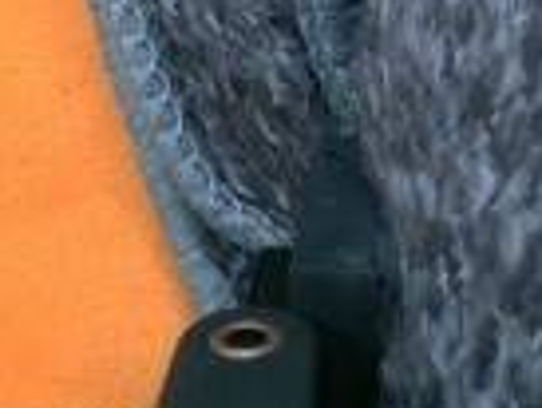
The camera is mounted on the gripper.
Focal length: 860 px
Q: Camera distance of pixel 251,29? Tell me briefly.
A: Depth: 10.5 cm.
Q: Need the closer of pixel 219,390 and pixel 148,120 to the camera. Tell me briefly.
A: The nearer one is pixel 219,390.
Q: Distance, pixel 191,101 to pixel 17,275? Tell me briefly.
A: 3.3 cm
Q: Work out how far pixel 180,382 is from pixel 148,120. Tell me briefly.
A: 4.0 cm
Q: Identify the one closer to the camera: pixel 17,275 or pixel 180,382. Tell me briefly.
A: Pixel 180,382 is closer to the camera.
